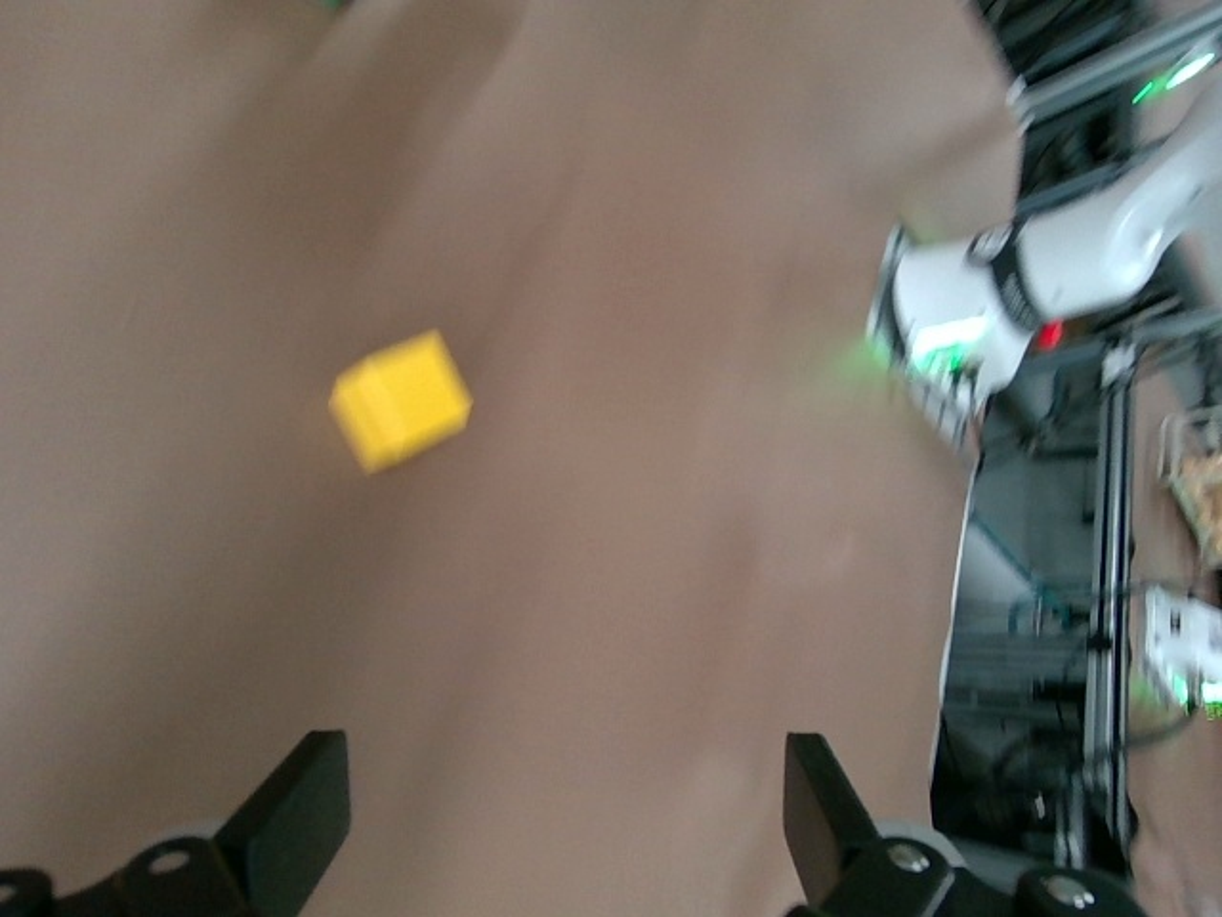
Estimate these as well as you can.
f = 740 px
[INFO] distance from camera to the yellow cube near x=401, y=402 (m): 0.43
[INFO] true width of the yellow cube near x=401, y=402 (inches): 3
